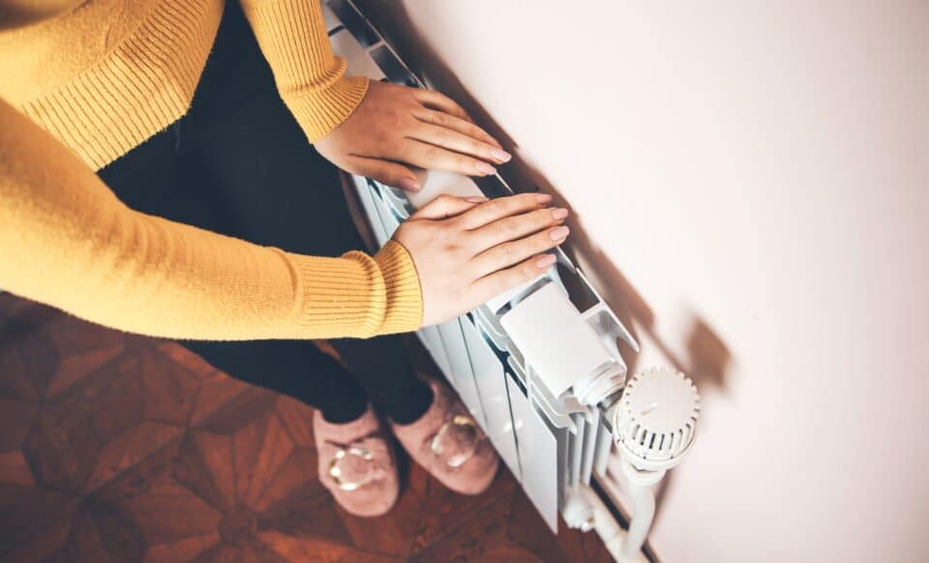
max dimension of the ribbed sweater cuff at (358,293) (centimetres) = 9.6
width of the valve knob in scene (centimetres) = 5.6
estimated 3D distance, the valve knob at (656,419) to the ribbed sweater cuff at (358,293) (centimetres) = 24.7
estimated width of the pink fuzzy slipper at (450,444) (centimetres) = 9.3
